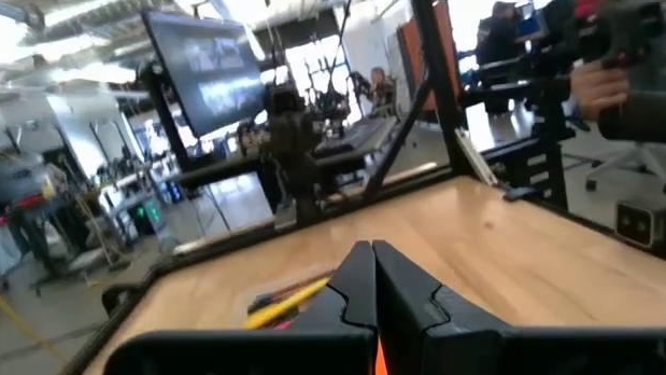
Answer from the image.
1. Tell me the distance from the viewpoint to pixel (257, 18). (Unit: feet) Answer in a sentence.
I'd say 13.9 feet.
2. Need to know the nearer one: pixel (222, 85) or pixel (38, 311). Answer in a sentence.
Pretty sure it's pixel (222, 85).
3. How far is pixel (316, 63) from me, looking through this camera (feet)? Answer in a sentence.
It's about 14.0 feet away.
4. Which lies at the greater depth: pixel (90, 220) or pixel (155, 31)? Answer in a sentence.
I think pixel (90, 220).
